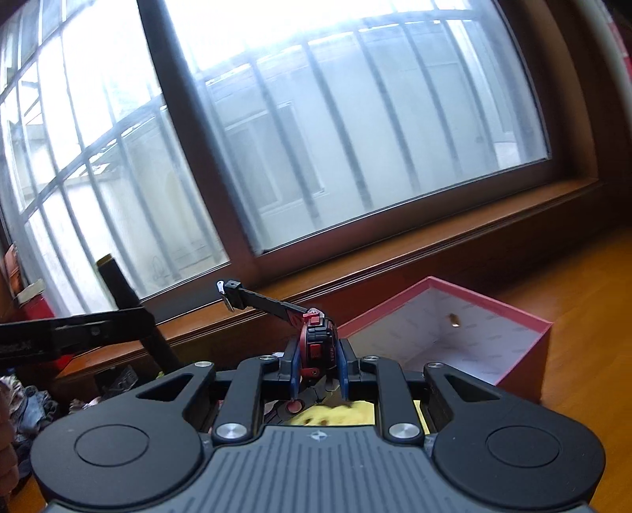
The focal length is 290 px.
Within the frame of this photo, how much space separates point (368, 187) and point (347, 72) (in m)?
0.27

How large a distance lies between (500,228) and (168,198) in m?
0.66

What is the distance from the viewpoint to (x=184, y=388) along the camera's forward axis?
7.1 centimetres

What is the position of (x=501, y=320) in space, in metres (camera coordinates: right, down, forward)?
(0.170, 0.042, 0.238)

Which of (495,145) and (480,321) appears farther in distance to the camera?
(495,145)

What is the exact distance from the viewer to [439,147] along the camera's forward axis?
0.58 meters

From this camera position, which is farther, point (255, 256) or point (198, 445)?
point (255, 256)

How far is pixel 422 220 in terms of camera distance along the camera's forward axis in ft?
1.59

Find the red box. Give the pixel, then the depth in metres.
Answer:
(525, 316), 0.205 metres

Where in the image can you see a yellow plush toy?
(336, 414)

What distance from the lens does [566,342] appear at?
250mm

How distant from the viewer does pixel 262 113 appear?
538 millimetres

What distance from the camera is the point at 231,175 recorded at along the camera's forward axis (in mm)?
473

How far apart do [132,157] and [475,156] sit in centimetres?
80.7

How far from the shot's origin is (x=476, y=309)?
26.8 cm

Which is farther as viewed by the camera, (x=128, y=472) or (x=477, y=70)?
(x=477, y=70)

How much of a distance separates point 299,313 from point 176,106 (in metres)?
0.45

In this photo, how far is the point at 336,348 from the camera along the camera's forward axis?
12.4cm

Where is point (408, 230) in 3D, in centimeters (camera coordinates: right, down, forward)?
(15.1, -7.8, 48.9)
